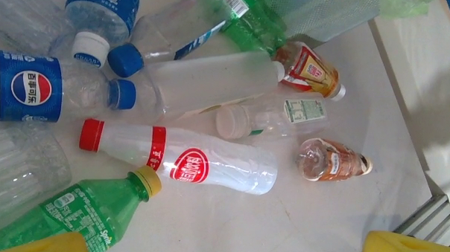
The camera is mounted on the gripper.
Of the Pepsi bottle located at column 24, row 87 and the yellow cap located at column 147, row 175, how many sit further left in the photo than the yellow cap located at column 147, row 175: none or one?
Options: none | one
one
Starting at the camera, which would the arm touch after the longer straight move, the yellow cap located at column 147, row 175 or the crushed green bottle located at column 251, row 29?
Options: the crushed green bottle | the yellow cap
the crushed green bottle
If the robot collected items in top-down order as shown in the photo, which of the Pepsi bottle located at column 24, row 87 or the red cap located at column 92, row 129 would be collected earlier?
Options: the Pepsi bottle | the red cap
the Pepsi bottle
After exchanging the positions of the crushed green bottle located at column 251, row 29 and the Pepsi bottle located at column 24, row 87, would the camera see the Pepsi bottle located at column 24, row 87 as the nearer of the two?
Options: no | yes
no
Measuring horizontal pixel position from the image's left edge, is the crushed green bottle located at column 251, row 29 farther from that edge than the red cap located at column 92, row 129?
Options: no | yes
yes
